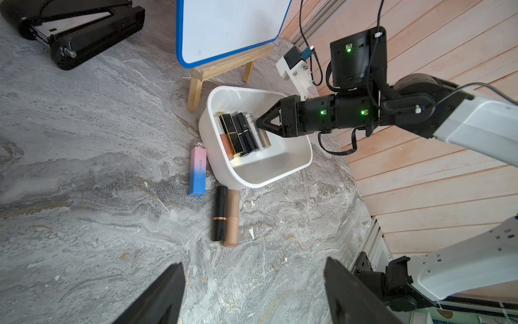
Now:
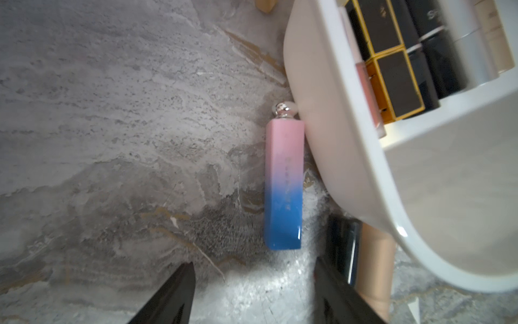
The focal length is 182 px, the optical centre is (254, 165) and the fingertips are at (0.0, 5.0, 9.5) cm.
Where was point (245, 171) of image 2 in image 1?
[180, 167]
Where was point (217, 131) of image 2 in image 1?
[169, 149]
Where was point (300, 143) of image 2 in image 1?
[205, 157]
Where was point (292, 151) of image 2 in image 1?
[202, 158]
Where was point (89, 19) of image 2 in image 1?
[113, 95]
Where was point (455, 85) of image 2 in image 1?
[254, 147]
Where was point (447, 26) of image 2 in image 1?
[250, 129]
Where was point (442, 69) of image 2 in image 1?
[250, 142]
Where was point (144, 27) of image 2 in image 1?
[139, 104]
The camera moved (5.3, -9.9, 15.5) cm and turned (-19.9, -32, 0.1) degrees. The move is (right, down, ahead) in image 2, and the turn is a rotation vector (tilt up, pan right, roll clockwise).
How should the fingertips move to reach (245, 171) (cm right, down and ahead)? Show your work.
Match in image 1: (180, 167)
Lens distortion: small
Corrected for the turn = (180, 167) rotated by (19.9, 32, -0.1) degrees = (286, 102)
Shift in y = 102 − 171 = -69 px
Pixels from centre = 102 − 165 = -63 px
Depth = (focal length × move down − pixels from centre × move ahead) ÷ shift = (182 × (-9.9) − (-63) × 15.5) ÷ (-69) = (-1801.8 − (-976.5)) ÷ (-69) = -825.3 ÷ (-69) = 12.0 cm
Right of the camera = (x − centre x) × depth ÷ focal length = (245 − 254) × 12.0 ÷ 182 = -0.6 cm
Down from the camera = (y − centre y) × depth ÷ focal length = (171 − 165) × 12.0 ÷ 182 = 0.4 cm
Offset = (right, down, depth) − fingertips = (-0.6, 0.4, 12.0) − (0.0, 5.0, 9.5) = (-0.6, -4.6, 2.5) cm
Would closing now pinch that exact spot? no
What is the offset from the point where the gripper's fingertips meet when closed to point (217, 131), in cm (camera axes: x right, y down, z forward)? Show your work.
Match in image 1: (169, 149)
Lens distortion: small
Corrected for the turn = (169, 149) rotated by (19.9, 32, -0.1) degrees = (275, 84)
Shift in x = 275 − 217 = 58 px
Pixels from centre = 275 − 254 = 21 px
Depth = (focal length × move right − pixels from centre × move ahead) ÷ shift = (182 × 5.3 − 21 × 15.5) ÷ 58 = (964.6 − 325.5) ÷ 58 = 639.1 ÷ 58 = 11.0 cm
Right of the camera ≈ -2.3 cm
Down from the camera ≈ -1.9 cm
Offset = (right, down, depth) − fingertips = (-2.3, -1.9, 11.0) − (0.0, 5.0, 9.5) = (-2.3, -6.9, 1.5) cm
Would closing now pinch that exact spot? no
